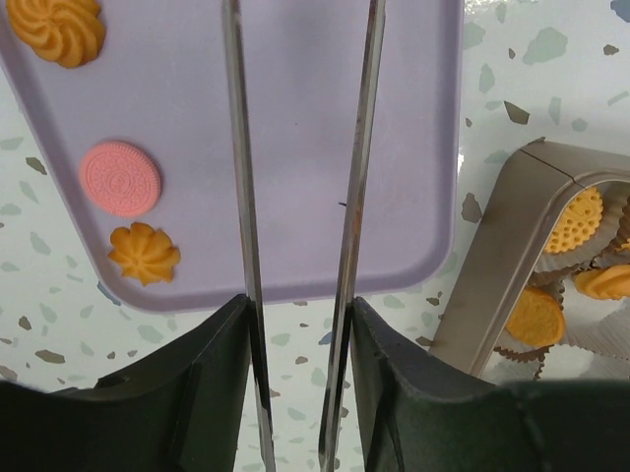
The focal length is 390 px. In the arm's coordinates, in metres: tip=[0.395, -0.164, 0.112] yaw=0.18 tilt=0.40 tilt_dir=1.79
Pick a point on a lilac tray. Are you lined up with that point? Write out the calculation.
Lilac tray: at (152, 93)
Going straight down, the gripper lands at: (308, 213)
Offset right in the picture ≈ -0.081 m
Offset up in the picture ≈ 0.069 m
Picture right, in the arm's axes = (cos(yaw), sin(yaw)) = (cos(0.18), sin(0.18)) = (0.984, 0.179)
Picture up, in the arm's axes = (-sin(yaw), cos(yaw)) = (-0.179, 0.984)
Move = offset right × picture right + offset up × picture up = -0.081 × (0.984, 0.179) + 0.069 × (-0.179, 0.984) = (-0.092, 0.053) m
New position = tip + move = (0.395, -0.164) + (-0.092, 0.053) = (0.303, -0.111) m
Distance to move = √((-0.092)² + 0.053²) = 0.106 m
Lined up (within 0.02 m)? 0.106 ≥ 0.02, so no
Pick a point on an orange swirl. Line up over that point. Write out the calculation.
Orange swirl: at (64, 31)
Going straight down, the gripper lands at: (308, 213)
Offset right in the picture ≈ -0.112 m
Offset up in the picture ≈ 0.097 m
Picture right, in the arm's axes = (cos(yaw), sin(yaw)) = (cos(0.18), sin(0.18)) = (0.984, 0.179)
Picture up, in the arm's axes = (-sin(yaw), cos(yaw)) = (-0.179, 0.984)
Move = offset right × picture right + offset up × picture up = -0.112 × (0.984, 0.179) + 0.097 × (-0.179, 0.984) = (-0.128, 0.075) m
New position = tip + move = (0.395, -0.164) + (-0.128, 0.075) = (0.267, -0.089) m
Distance to move = √((-0.128)² + 0.075²) = 0.148 m
Lined up already (within 0.02 m)? 0.148 ≥ 0.02, so no
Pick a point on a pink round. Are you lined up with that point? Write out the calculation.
Pink round: at (121, 182)
Going straight down, the gripper lands at: (308, 213)
Offset right in the picture ≈ -0.105 m
Offset up in the picture ≈ 0.021 m
Picture right, in the arm's axes = (cos(yaw), sin(yaw)) = (cos(0.18), sin(0.18)) = (0.984, 0.179)
Picture up, in the arm's axes = (-sin(yaw), cos(yaw)) = (-0.179, 0.984)
Move = offset right × picture right + offset up × picture up = -0.105 × (0.984, 0.179) + 0.021 × (-0.179, 0.984) = (-0.107, 0.002) m
New position = tip + move = (0.395, -0.164) + (-0.107, 0.002) = (0.288, -0.162) m
Distance to move = √((-0.107)² + 0.002²) = 0.107 m
Lined up (within 0.02 m)? 0.107 ≥ 0.02, so no
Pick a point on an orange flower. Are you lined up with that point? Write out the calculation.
Orange flower: at (145, 253)
Going straight down, the gripper lands at: (308, 213)
Offset right in the picture ≈ -0.100 m
Offset up in the picture ≈ -0.023 m
Picture right, in the arm's axes = (cos(yaw), sin(yaw)) = (cos(0.18), sin(0.18)) = (0.984, 0.179)
Picture up, in the arm's axes = (-sin(yaw), cos(yaw)) = (-0.179, 0.984)
Move = offset right × picture right + offset up × picture up = -0.100 × (0.984, 0.179) + (-0.023) × (-0.179, 0.984) = (-0.094, -0.041) m
New position = tip + move = (0.395, -0.164) + (-0.094, -0.041) = (0.301, -0.205) m
Distance to move = √((-0.094)² + (-0.041)²) = 0.103 m
Lined up (within 0.02 m)? 0.103 ≥ 0.02, so no
